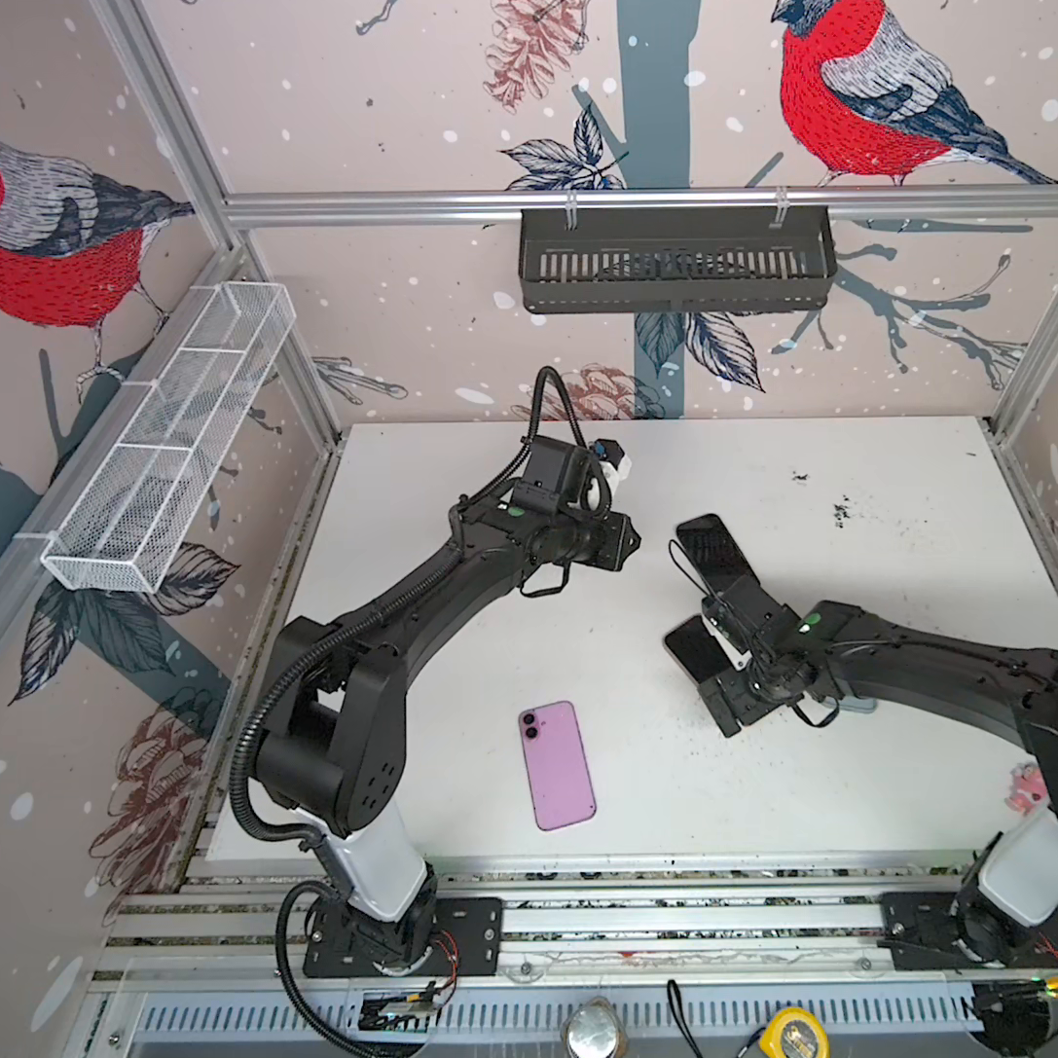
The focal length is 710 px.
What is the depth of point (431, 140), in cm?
90.9
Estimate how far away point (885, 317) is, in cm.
112.2
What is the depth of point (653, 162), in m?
0.942
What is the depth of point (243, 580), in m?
1.026
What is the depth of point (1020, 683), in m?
0.500
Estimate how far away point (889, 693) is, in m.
0.583
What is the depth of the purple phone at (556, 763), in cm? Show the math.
Endpoints: (543, 700), (568, 826)
Physical span ≈ 15.2 cm
Span in pixels = √((568 - 543)² + (826 - 700)²) = 128 px
Depth = focal length × physical span / span in pixels = 710 × 15.2 / 128 = 84.3 cm
